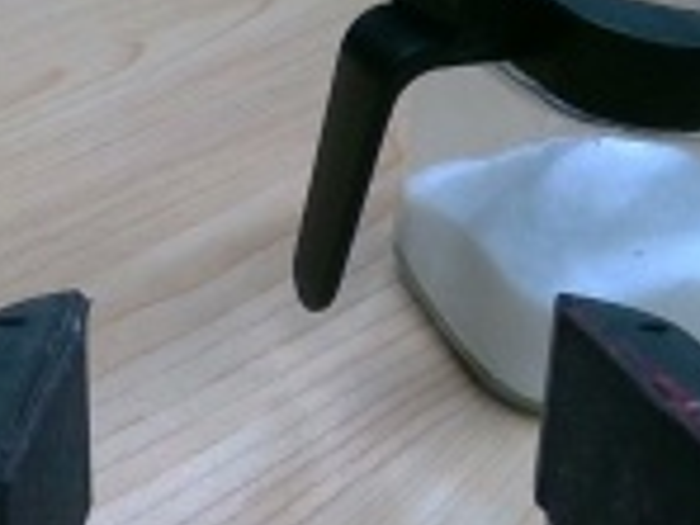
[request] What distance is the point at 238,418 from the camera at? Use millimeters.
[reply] Approx. 203 millimeters.
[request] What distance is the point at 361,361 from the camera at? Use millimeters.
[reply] Approx. 221 millimeters.
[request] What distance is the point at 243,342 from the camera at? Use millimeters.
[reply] Approx. 223 millimeters.
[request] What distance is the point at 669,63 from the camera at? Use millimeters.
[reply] Approx. 165 millimeters.
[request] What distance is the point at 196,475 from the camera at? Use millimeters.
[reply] Approx. 189 millimeters.
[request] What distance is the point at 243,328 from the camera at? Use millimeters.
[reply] Approx. 227 millimeters.
